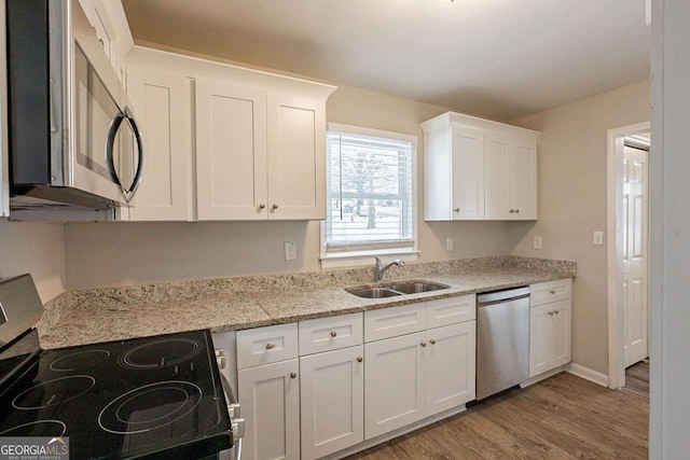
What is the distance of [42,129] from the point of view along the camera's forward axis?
1.96 ft

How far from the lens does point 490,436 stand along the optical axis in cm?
206

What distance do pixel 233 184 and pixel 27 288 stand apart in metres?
0.96

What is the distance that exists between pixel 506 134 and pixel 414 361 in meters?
2.17

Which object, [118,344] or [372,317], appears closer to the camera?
[118,344]

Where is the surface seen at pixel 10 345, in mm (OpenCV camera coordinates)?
(-1033, 356, 1010)

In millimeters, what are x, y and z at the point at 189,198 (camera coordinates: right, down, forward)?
(-829, -166, 1741)

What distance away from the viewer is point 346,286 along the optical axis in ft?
8.02

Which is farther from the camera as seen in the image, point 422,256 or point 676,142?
point 422,256

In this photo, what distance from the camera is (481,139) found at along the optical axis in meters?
2.80

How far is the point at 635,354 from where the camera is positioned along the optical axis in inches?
120

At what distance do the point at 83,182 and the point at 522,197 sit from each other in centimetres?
327

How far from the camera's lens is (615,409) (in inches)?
93.0

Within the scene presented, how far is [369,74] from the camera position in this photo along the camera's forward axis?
2350 mm

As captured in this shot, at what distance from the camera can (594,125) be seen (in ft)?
9.12

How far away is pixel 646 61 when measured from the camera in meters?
2.17

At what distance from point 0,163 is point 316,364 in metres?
1.50

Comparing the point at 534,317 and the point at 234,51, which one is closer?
the point at 234,51

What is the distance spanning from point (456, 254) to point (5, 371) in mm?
2952

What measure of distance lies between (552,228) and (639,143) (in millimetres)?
1012

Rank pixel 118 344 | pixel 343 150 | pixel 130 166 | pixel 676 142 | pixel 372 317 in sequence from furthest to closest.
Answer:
pixel 343 150 → pixel 372 317 → pixel 118 344 → pixel 130 166 → pixel 676 142

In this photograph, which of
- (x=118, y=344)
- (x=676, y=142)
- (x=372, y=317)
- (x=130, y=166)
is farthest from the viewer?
(x=372, y=317)

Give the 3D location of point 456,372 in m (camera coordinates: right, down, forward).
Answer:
(0.76, 0.97, 2.22)
